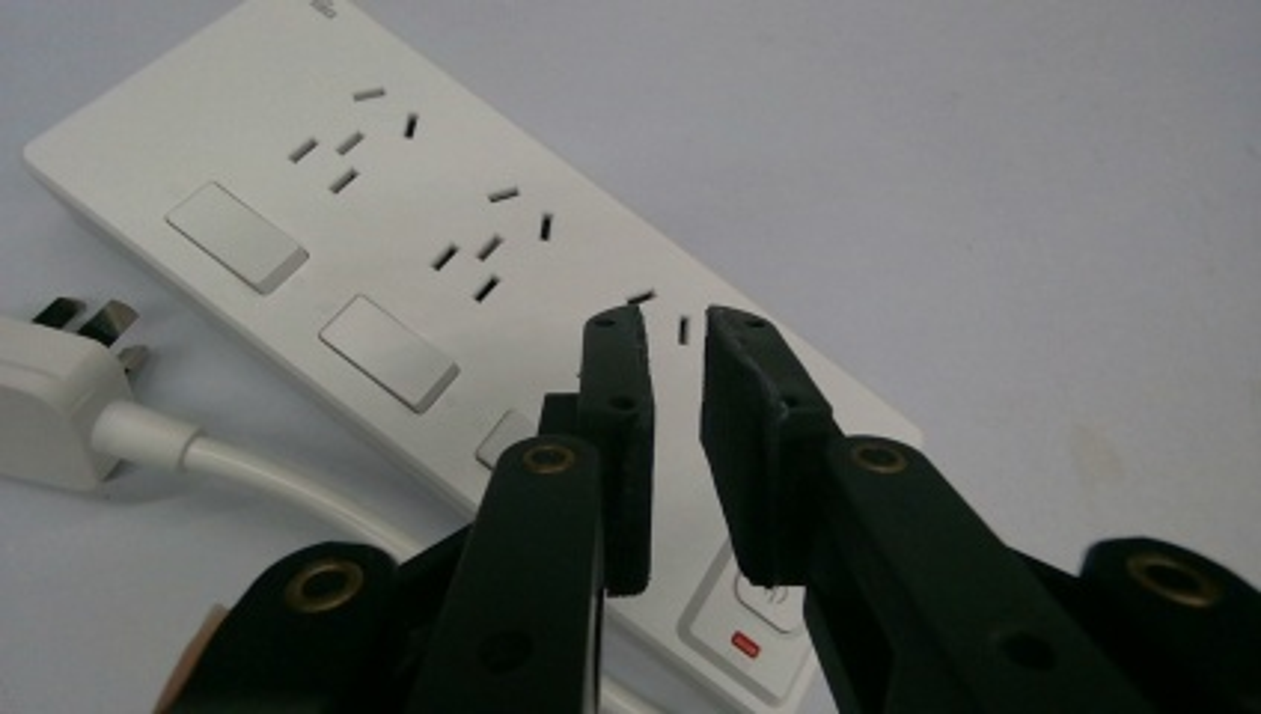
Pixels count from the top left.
1. Checking: how far is the switch from my camera right now (m)?
0.145 m.
2. Give your best guess for how wide the switch is. Give it in m.
0.013 m.
3. So how far away from us is the white power strip in this picture (m)?
0.154 m.
4. I need the length of the switch. Give it in m.
0.030 m.
